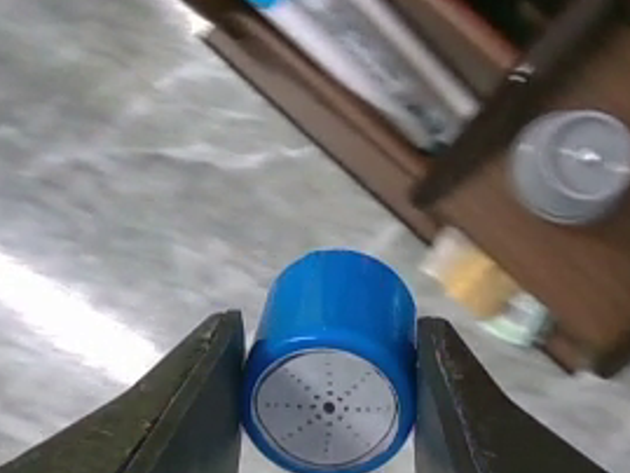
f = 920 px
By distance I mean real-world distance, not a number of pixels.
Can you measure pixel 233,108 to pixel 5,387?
154mm

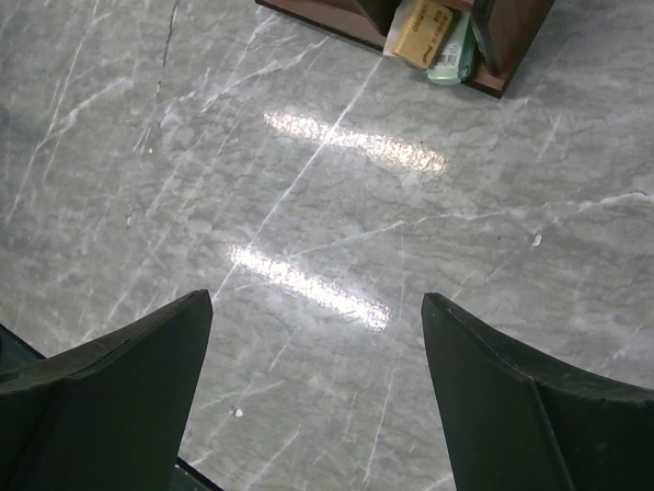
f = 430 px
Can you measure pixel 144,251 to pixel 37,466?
361mm

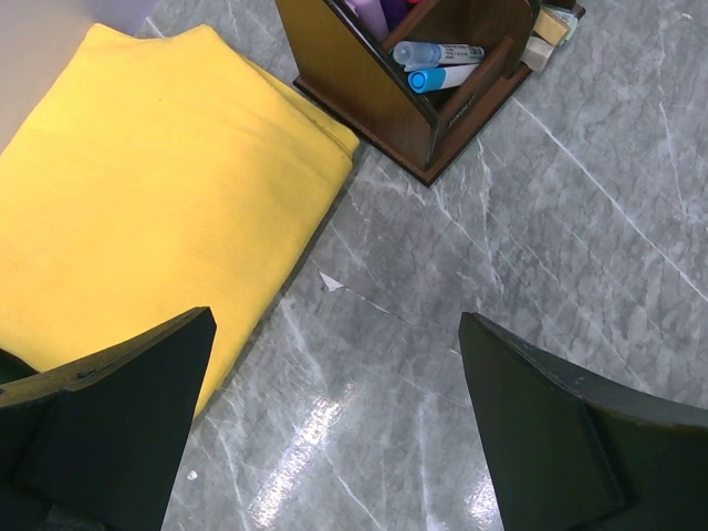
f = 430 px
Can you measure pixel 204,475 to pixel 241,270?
155mm

